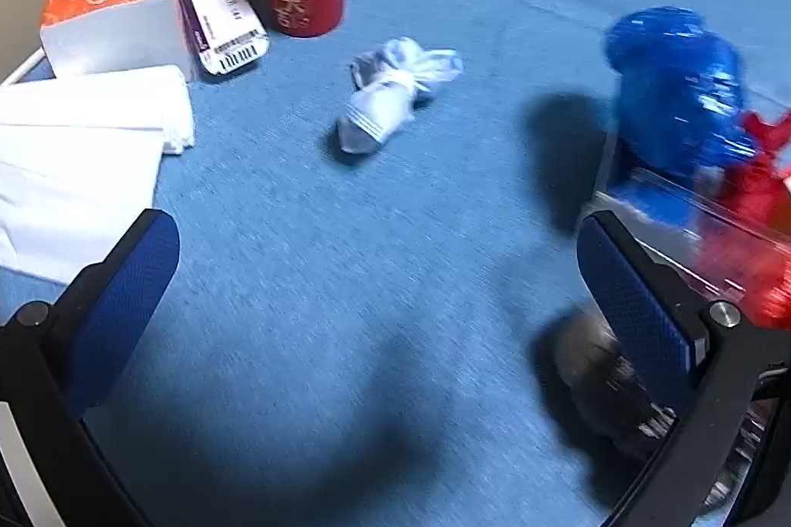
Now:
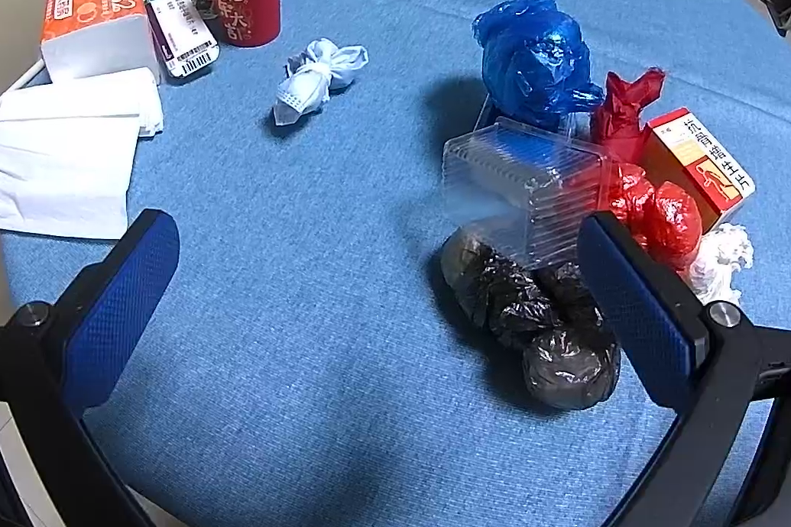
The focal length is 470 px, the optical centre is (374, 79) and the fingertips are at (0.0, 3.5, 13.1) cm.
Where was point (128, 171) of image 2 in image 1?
[147, 201]
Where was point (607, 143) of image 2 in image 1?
[742, 200]
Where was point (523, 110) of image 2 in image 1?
[673, 164]
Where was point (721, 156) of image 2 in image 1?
out of view
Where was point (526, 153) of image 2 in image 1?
[664, 214]
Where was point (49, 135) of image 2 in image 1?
[49, 149]
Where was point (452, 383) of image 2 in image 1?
[550, 488]
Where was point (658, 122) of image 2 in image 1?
[789, 172]
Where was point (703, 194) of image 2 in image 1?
out of view
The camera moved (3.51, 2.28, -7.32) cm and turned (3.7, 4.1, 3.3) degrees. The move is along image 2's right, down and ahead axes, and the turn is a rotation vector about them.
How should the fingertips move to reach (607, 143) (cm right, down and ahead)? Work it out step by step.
Match in image 1: (742, 200)
Lens distortion: too large to triangulate
Depth by eye: about 25.8 cm
Right of the camera: about 14.2 cm
Down from the camera: about 3.9 cm
From the fingertips = (right, down, depth) - fingertips = (14.2, 3.9, 25.8) - (0.0, 3.5, 13.1) = (14.2, 0.4, 12.7) cm
Between the fingers? no
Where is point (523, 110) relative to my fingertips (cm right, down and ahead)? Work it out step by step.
Match in image 1: (673, 164)
Lens distortion: too large to triangulate
Depth by eye: about 25.1 cm
Right of the camera: about 8.3 cm
Down from the camera: about 1.7 cm
From the fingertips = (right, down, depth) - fingertips = (8.3, 1.7, 25.1) - (0.0, 3.5, 13.1) = (8.3, -1.8, 12.0) cm
Between the fingers? no
